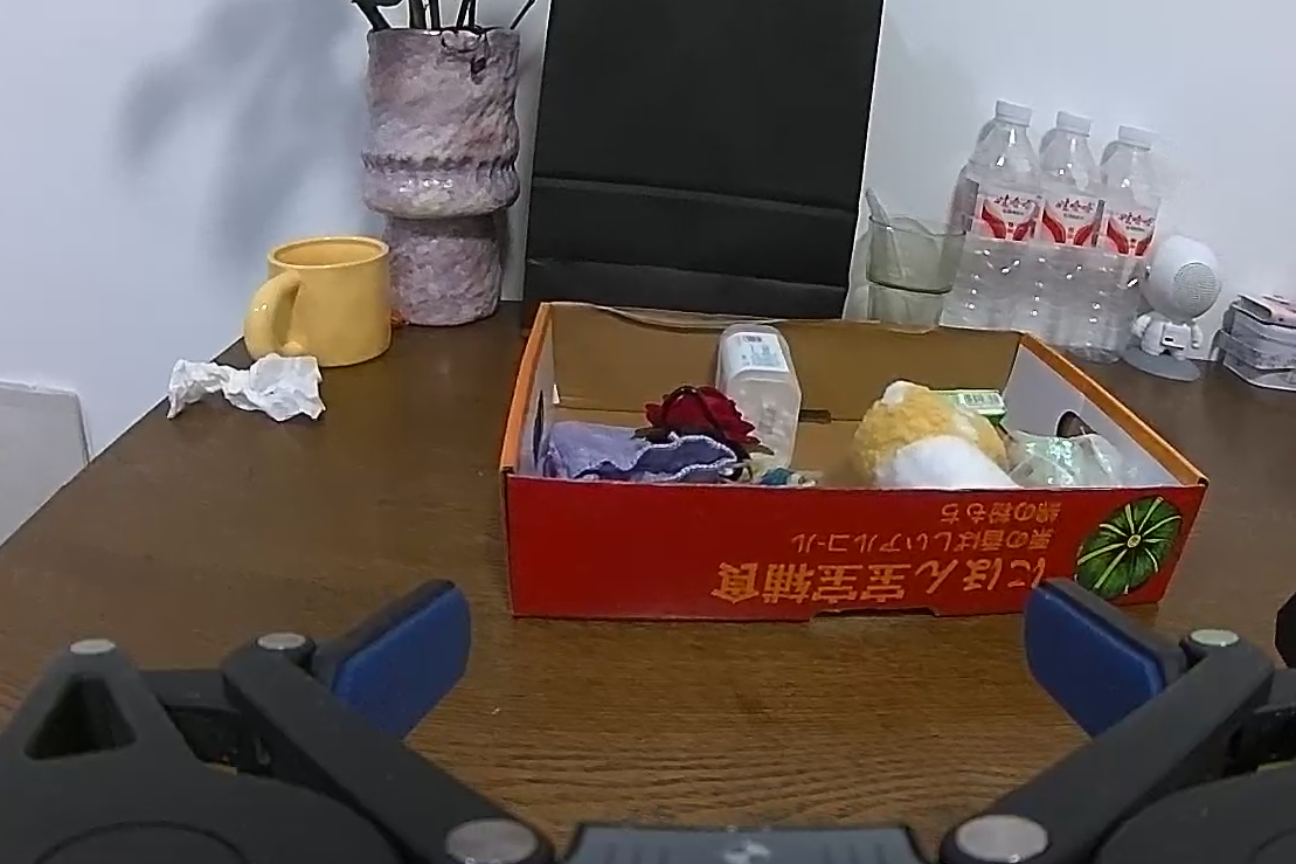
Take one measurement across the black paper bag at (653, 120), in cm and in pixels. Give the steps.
Physical size ≈ 24.9 cm
Endpoints: (537, 108), (866, 144)
Apparent size = sqrt((866 - 537)^2 + (144 - 108)^2) = 331 px
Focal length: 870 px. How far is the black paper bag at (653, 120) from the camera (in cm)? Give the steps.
Depth = focal length * physical size / apparent size = 870 * 24.9 / 331 = 65.4 cm
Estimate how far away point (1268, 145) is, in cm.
76.7
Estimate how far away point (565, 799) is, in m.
0.264
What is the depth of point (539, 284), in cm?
66.4
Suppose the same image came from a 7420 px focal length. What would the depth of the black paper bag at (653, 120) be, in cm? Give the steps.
Depth = focal length * physical size / apparent size = 7420 * 24.9 / 331 = 558.2 cm
